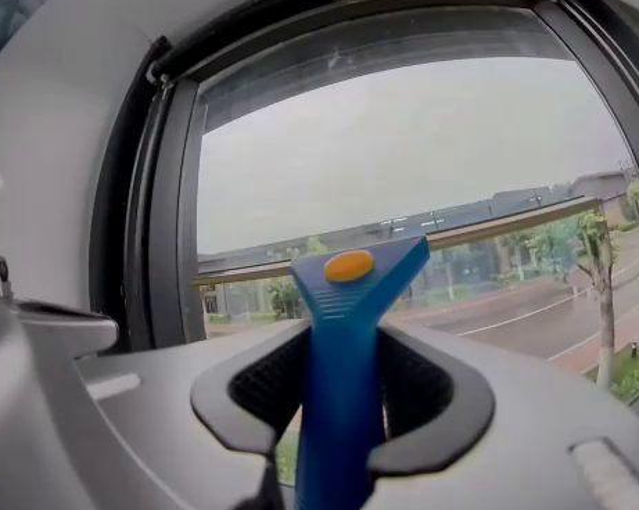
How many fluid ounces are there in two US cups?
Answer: 16 fluid ounces
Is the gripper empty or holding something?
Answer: Holding something
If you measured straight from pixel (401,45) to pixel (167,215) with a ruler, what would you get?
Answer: approx. 470 mm
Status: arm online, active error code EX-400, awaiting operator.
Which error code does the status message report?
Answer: EX-400
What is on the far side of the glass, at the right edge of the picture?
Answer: It is a tree with a pale trunk beside a road.
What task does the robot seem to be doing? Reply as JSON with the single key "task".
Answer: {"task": "cleaning a window with a squeegee"}
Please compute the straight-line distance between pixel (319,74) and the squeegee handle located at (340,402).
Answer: approx. 400 mm
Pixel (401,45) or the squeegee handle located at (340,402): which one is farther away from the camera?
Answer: pixel (401,45)
